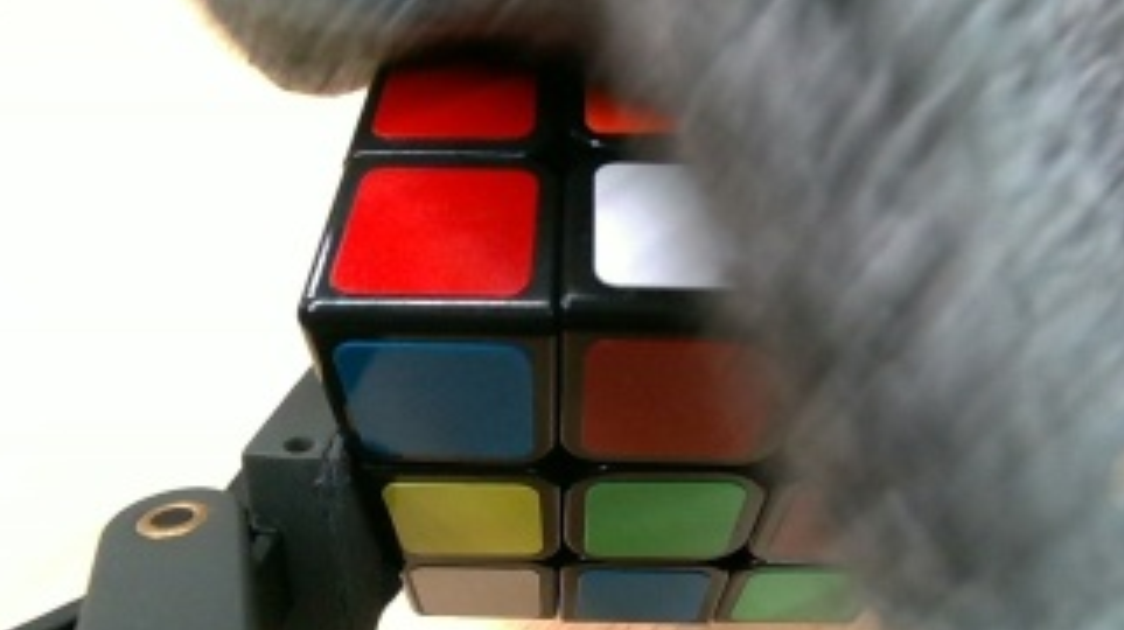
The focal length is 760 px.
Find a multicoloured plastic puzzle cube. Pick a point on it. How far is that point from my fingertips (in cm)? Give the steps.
Where the fingertips would meet: at (625, 403), depth ≈ 11.2 cm
Multicoloured plastic puzzle cube: at (558, 414), depth ≈ 8.0 cm
Ahead = object depth − fingertip depth = 8.0 − 11.2 = -3.2 cm
Right of the fingertips ≈ -1.0 cm
Down from the fingertips ≈ -0.1 cm
Straight-line distance = √(ahead² + right² + down²) = √((-3.2)² + (-1.0)² + (-0.1)²) = 3.4 cm
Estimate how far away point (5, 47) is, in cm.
39.2
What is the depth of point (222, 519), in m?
0.078
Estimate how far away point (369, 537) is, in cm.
9.5
